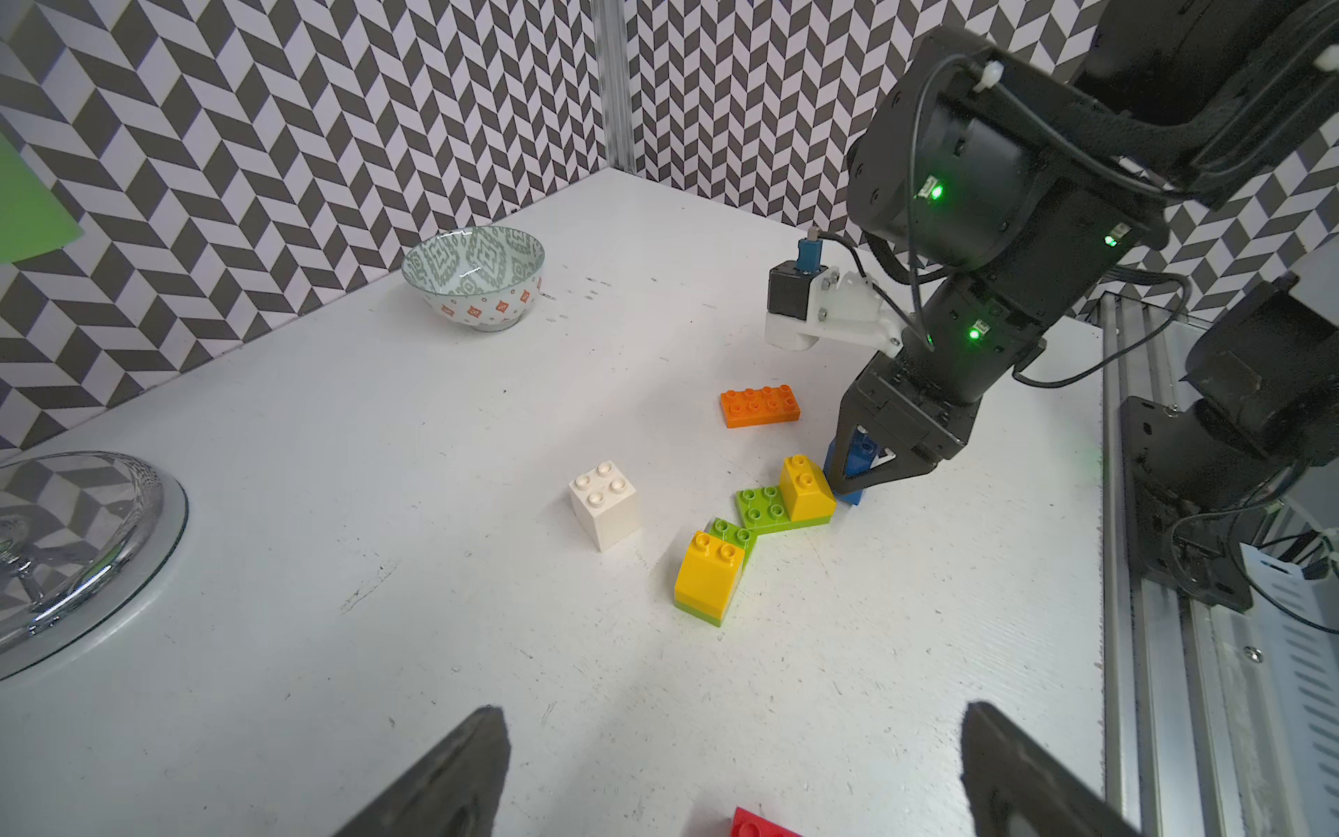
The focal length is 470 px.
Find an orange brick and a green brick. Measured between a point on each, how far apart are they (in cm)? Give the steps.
Orange brick: pixel (769, 405), depth ≈ 38.0 cm
Green brick: pixel (764, 518), depth ≈ 31.7 cm
Difference in the image plane ≈ 7.7 cm
Depth difference = 38.0 − 31.7 = 6.3 cm
Straight-line distance = √(difference in the image plane² + depth difference²) = √(7.7² + 6.3²) = 9.9 cm
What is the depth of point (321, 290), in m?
0.446
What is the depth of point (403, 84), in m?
0.451
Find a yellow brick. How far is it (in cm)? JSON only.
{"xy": [806, 495], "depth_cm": 30.9}
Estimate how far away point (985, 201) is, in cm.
18.6
